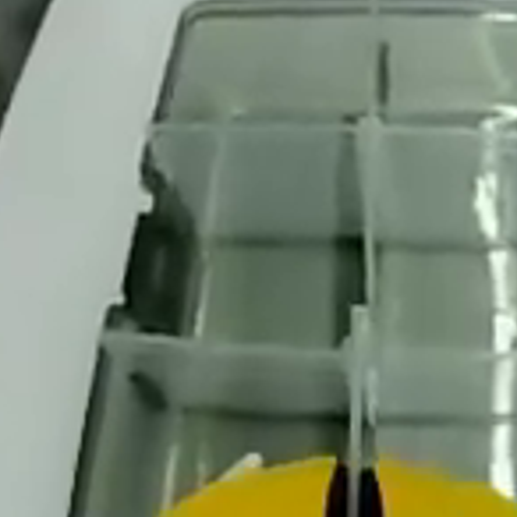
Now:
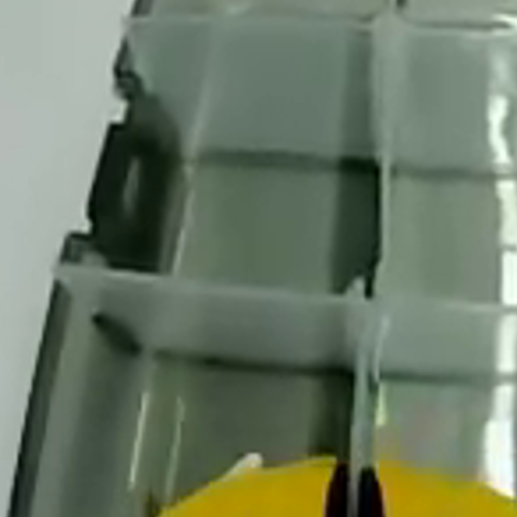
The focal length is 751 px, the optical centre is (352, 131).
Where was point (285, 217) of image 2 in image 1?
[289, 288]
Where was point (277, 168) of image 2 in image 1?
[281, 247]
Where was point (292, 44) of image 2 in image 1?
[289, 142]
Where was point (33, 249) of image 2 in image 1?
[67, 323]
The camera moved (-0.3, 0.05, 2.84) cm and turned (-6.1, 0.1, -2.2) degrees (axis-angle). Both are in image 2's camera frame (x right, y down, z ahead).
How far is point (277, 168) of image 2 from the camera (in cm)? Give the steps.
In image 1: (281, 247)
Lens distortion: small
Corrected for the turn = (281, 247) rotated by (6.1, -0.1, 2.2) degrees = (278, 163)
Disparity in y = 163 - 168 = -5 px, too small to triangulate
Estimated depth ≈ 19.2 cm
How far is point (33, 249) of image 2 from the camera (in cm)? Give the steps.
In image 1: (67, 323)
Lens distortion: too large to triangulate
Estimated depth ≈ 18.1 cm
